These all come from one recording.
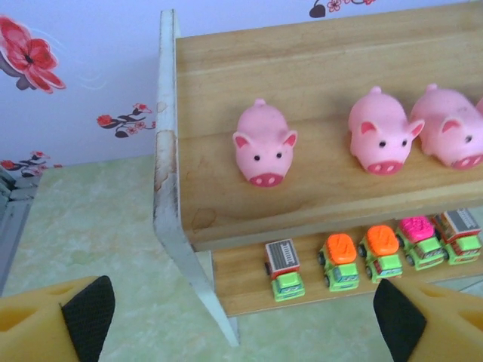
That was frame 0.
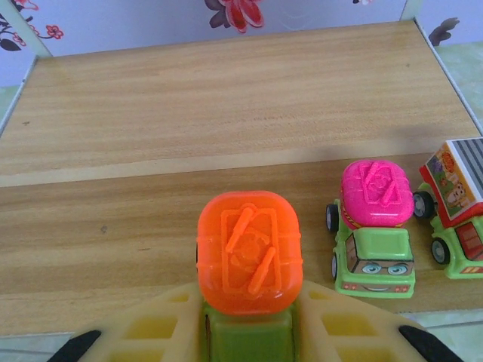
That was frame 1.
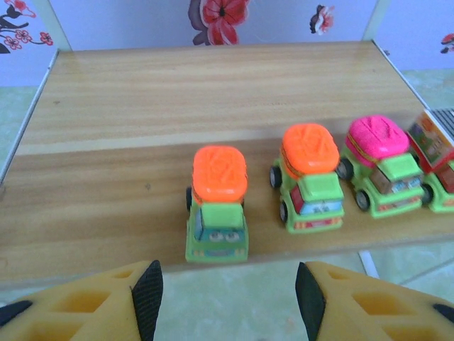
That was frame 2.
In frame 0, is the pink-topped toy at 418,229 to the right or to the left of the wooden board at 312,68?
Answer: right
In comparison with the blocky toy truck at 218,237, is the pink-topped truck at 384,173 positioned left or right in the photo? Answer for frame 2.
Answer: right
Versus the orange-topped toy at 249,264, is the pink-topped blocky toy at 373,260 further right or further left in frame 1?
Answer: right
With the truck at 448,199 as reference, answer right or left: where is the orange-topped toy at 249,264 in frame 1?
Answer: left
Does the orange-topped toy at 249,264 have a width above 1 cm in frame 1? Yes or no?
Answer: yes
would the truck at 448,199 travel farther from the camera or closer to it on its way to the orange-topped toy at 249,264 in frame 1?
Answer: closer
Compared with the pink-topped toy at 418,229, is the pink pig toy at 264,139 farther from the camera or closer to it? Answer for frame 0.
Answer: closer
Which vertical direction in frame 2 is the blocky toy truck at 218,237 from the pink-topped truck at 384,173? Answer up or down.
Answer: down
